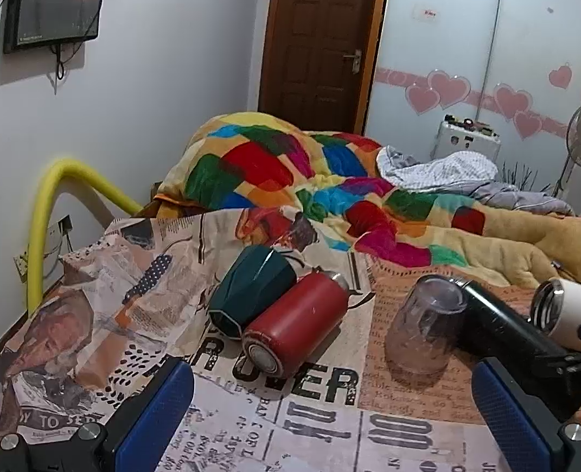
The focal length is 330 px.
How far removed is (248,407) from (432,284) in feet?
0.68

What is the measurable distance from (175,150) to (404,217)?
156.2cm

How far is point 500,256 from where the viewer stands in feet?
2.05

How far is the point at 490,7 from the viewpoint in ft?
4.82

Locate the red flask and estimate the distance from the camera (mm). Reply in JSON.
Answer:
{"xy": [297, 326], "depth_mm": 292}

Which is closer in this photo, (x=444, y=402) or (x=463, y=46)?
(x=444, y=402)

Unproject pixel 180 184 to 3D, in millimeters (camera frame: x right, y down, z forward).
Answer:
(-282, -134, 820)

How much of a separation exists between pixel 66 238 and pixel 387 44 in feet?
6.73

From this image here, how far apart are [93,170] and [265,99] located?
1958 millimetres

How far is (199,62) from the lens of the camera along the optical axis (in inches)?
74.45

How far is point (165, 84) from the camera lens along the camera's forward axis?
1610 millimetres

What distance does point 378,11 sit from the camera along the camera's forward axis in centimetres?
168.3

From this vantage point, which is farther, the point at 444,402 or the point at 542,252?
the point at 542,252

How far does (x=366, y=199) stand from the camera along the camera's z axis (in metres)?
0.81

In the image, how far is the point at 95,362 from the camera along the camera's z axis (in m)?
0.36

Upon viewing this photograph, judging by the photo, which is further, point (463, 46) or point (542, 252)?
point (463, 46)

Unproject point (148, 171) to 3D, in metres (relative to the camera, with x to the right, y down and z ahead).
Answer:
(-0.772, -0.355, 1.672)

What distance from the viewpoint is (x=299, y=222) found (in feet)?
1.94
